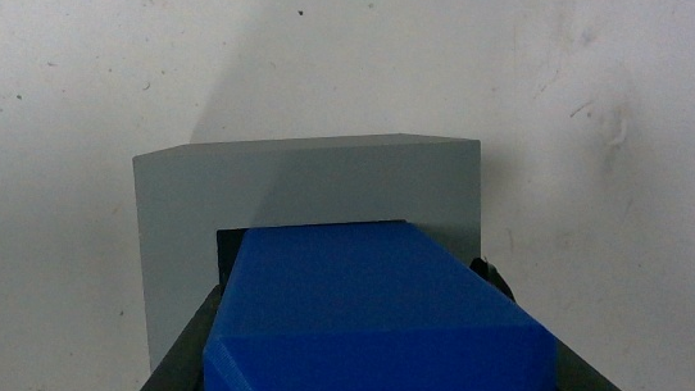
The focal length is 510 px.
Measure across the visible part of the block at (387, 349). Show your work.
True size ≈ 5.0 cm
Opposite edges: (204, 349), (554, 349)
Size in pixels = 554 − 204 = 350 px
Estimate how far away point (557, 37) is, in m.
0.208
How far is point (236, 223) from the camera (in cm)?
13.1
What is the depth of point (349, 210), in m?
0.132
